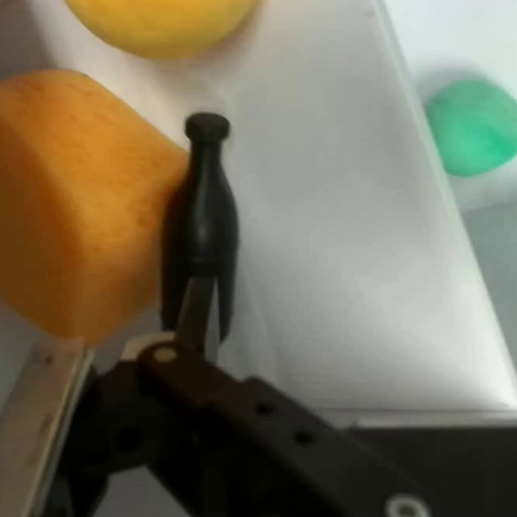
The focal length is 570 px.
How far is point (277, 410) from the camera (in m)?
0.09
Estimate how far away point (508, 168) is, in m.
0.41
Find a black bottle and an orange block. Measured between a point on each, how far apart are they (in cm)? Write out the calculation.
Black bottle: pixel (202, 220), depth ≈ 22.9 cm
Orange block: pixel (69, 196), depth ≈ 21.5 cm
Gap across the image ≈ 4.9 cm
Depth gap = 22.9 − 21.5 = 1.4 cm
Total distance = √(gap across the image² + depth gap²) = √(4.9² + 1.4²) = 5.1 cm
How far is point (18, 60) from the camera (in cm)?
28.8
